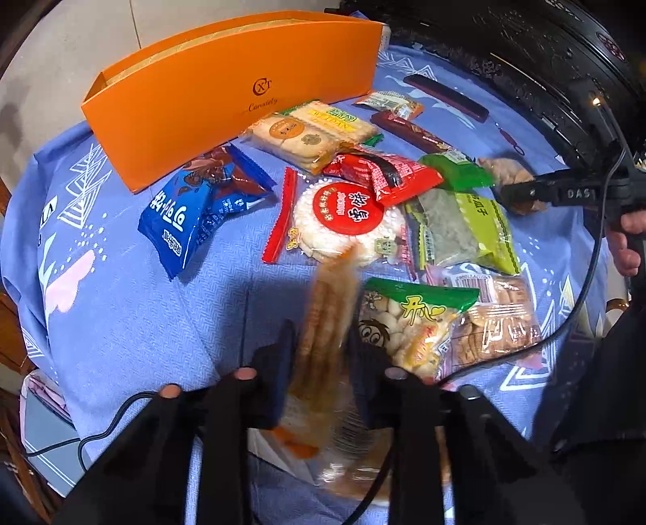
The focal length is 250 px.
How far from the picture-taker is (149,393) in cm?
12.1

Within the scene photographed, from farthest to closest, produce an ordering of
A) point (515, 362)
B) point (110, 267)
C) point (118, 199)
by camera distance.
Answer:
1. point (118, 199)
2. point (110, 267)
3. point (515, 362)

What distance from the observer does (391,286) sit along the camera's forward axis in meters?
0.140

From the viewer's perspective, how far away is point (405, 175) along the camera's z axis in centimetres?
16.7

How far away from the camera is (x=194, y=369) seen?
0.435 ft

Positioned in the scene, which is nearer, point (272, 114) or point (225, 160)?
point (225, 160)

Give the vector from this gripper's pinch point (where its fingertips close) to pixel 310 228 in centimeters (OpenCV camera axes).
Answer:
(-0.6, -6.0, 3.1)

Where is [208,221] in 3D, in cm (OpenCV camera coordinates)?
(-7.6, -3.0, 15.6)

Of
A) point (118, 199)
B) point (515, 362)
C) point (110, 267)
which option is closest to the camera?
point (515, 362)

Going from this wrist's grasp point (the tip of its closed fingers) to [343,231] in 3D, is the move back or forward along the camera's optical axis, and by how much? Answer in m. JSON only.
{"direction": "forward", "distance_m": 0.031}

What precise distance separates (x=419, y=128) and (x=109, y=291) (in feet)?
1.142

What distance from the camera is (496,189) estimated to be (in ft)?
0.652

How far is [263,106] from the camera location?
8.51 inches

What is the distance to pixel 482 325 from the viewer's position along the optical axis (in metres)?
0.122

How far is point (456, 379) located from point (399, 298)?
6.7cm

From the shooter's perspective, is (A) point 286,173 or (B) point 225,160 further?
(A) point 286,173

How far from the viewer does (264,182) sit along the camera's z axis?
0.161m

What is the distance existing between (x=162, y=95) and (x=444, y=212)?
0.249 m

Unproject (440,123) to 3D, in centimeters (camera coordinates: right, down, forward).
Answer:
(16.2, -19.1, 26.4)

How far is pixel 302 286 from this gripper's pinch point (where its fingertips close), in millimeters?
39

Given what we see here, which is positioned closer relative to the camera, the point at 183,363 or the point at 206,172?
the point at 183,363

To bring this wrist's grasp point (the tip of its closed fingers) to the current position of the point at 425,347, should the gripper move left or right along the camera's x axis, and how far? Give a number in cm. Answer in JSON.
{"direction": "right", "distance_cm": 5.5}

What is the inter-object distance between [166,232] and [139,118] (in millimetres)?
109

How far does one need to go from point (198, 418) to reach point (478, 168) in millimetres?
254

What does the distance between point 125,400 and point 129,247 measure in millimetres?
125

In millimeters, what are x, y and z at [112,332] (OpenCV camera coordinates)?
(-158, 51, 136)

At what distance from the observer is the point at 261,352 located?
93 mm
